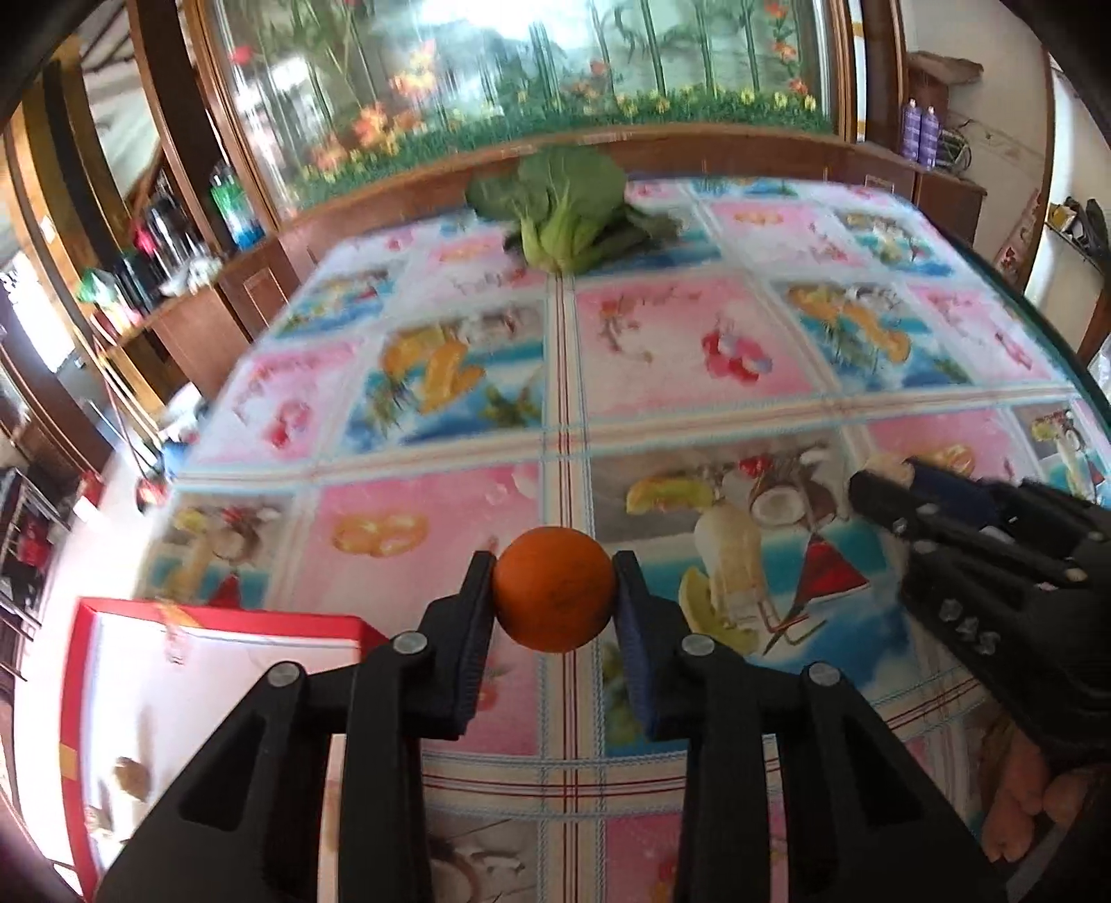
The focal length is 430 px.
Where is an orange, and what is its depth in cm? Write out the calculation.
Position in the image: (553, 578)
Endpoints: (493, 589), (615, 589)
Size in the image = 615 - 493 = 122 px
Real size ~ 3.0 cm
Distance from the camera = focal length * real size / size in the image = 430 * 3.0 / 122 = 10.6 cm
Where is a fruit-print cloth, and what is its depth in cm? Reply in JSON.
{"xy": [437, 399], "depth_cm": 23.7}
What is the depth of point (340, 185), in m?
0.93
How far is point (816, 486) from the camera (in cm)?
15.9
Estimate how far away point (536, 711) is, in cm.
12.8
